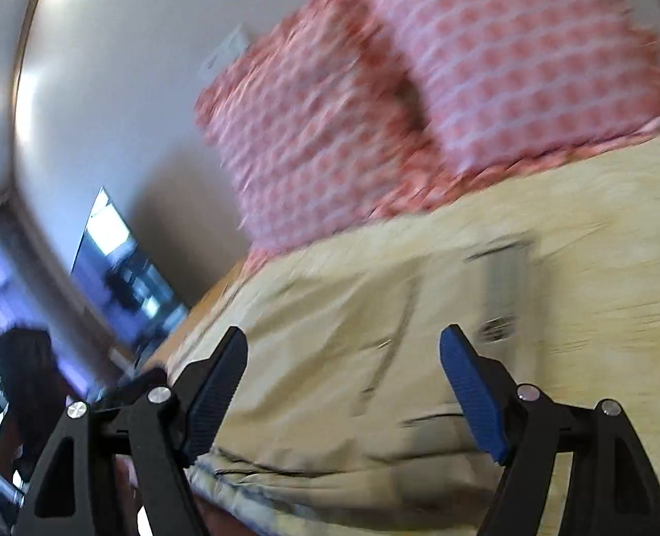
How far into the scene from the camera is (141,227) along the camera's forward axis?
116.6 centimetres

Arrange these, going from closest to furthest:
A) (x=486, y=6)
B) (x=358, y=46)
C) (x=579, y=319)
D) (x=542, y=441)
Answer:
(x=542, y=441)
(x=579, y=319)
(x=486, y=6)
(x=358, y=46)

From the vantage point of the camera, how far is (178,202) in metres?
0.977

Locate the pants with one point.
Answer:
(371, 368)

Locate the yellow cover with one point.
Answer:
[654,275]

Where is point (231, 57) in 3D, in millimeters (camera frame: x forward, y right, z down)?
(590, -236, -485)

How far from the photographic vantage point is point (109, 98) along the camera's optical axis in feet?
2.673

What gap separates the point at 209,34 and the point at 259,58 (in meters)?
0.188

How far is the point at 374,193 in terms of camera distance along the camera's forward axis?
1.650 feet

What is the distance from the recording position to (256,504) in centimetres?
17.5

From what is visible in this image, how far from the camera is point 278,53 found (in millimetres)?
510

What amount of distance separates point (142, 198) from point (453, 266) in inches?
46.81

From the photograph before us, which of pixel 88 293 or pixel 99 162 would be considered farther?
pixel 88 293

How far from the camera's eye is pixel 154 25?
59.2 cm

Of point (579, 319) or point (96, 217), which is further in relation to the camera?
point (96, 217)

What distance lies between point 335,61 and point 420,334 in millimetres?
475

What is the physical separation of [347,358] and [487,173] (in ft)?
1.038

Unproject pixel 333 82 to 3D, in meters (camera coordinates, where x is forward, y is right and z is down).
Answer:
(0.477, 0.004, -0.319)

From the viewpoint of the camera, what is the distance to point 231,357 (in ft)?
0.321
